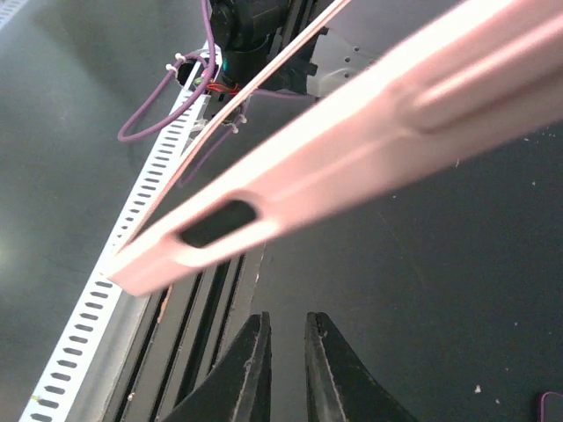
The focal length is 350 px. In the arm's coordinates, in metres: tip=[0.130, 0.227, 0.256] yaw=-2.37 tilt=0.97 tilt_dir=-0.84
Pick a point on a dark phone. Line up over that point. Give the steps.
Dark phone: pixel (550, 400)
Spot straight below the gripper: (272, 382)
Gap right in the image ≈ 0.248 m
Gap up in the image ≈ -0.014 m
Image right, in the arm's axes = (cos(yaw), sin(yaw)) = (cos(-2.37), sin(-2.37)) = (-0.717, -0.697)
Image up, in the arm's axes = (-sin(yaw), cos(yaw)) = (0.697, -0.717)
Move = gap right × image right + gap up × image up = 0.248 × (-0.717, -0.697) + (-0.014) × (0.697, -0.717) = (-0.188, -0.163) m
Target = tip + move = (0.130, 0.227) + (-0.188, -0.163) = (-0.058, 0.064) m
Length of the move = √((-0.188)² + (-0.163)²) = 0.249 m
Lined up to begin with (within 0.02 m)? 0.249 ≥ 0.02, so no
